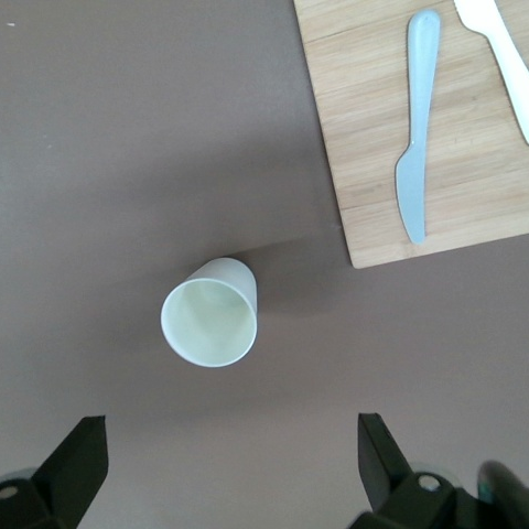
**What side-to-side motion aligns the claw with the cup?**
left by 1.3 in

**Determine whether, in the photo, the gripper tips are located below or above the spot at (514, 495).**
above

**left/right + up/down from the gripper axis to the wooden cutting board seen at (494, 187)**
right by 7.9 in, up by 4.0 in

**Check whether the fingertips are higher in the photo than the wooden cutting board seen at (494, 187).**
no

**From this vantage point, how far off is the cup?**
15.0 in

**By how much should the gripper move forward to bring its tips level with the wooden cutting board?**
7.4 in

